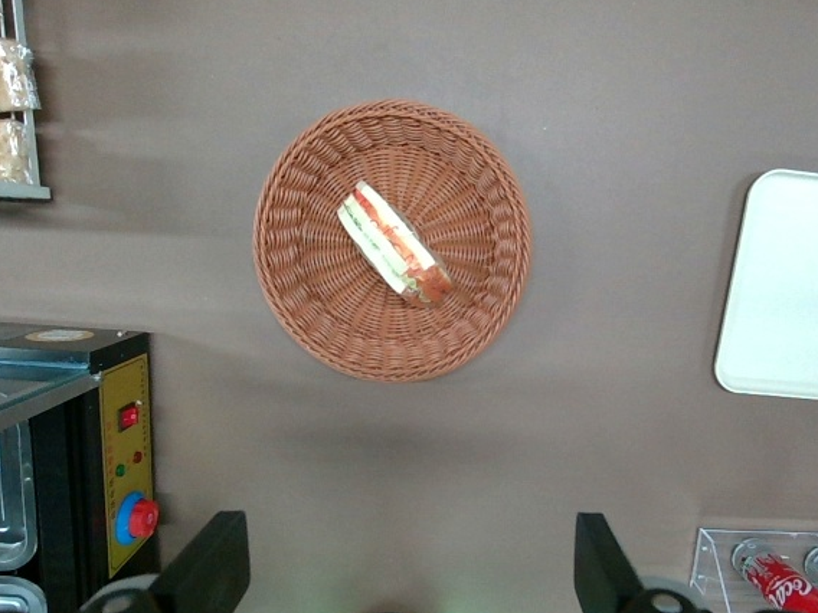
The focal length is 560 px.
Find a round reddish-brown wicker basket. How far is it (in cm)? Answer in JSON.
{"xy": [303, 300], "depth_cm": 62.8}
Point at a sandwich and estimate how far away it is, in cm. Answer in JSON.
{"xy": [395, 245], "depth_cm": 54.0}
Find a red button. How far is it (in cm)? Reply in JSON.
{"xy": [144, 518], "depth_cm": 62.6}
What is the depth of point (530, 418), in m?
0.691
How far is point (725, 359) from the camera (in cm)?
67.9
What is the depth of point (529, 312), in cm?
66.4
